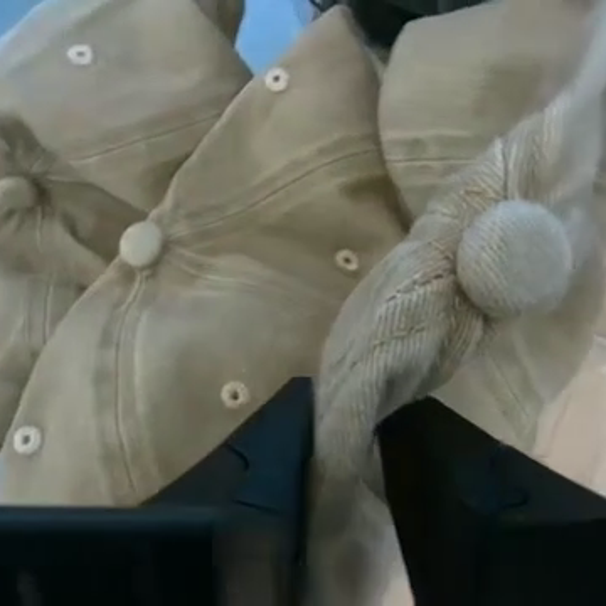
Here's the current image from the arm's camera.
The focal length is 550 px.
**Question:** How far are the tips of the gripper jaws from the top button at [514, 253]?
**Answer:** 0.043 meters

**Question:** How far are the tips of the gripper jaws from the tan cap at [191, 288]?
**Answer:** 0.090 meters

